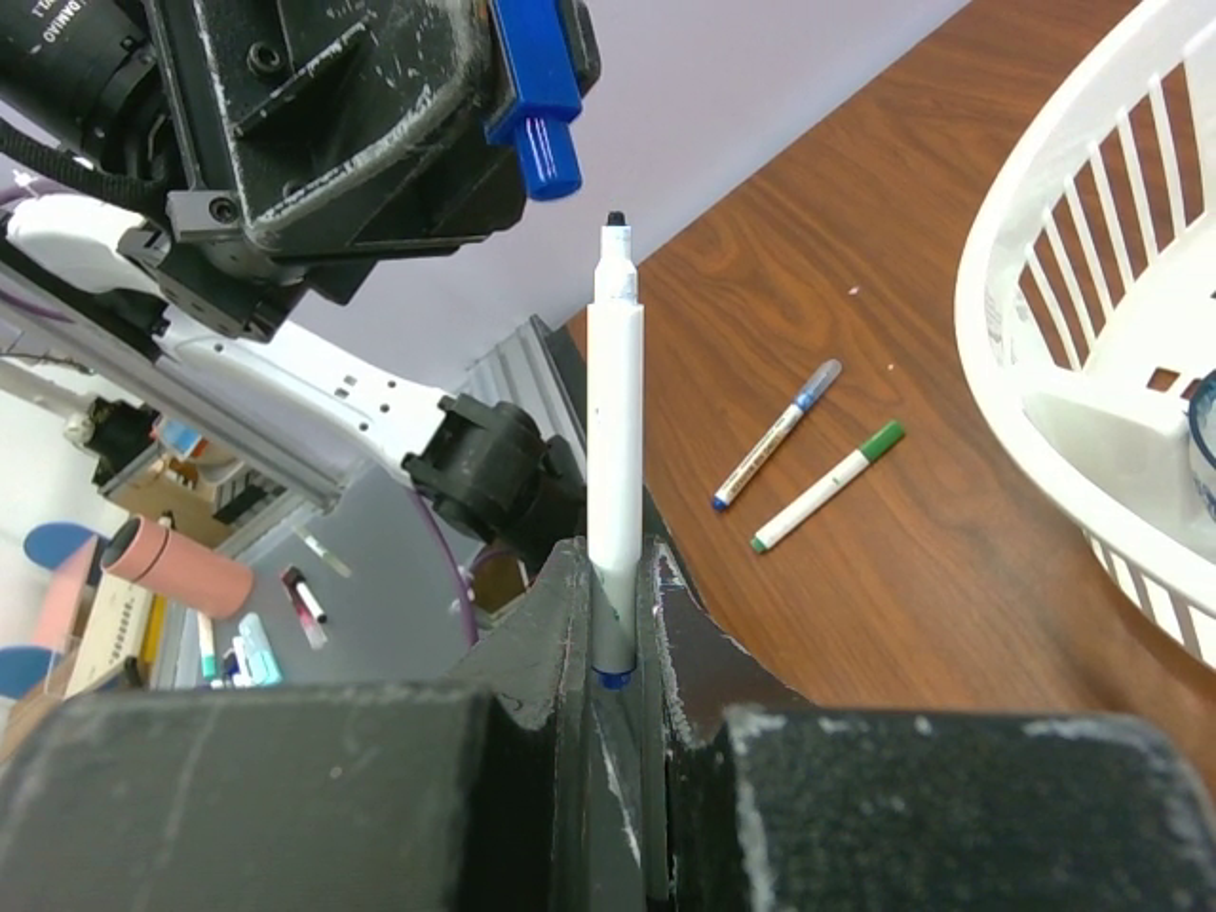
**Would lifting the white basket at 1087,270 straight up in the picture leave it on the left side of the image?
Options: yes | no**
no

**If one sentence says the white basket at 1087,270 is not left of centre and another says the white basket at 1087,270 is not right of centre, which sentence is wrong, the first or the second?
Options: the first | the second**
the second

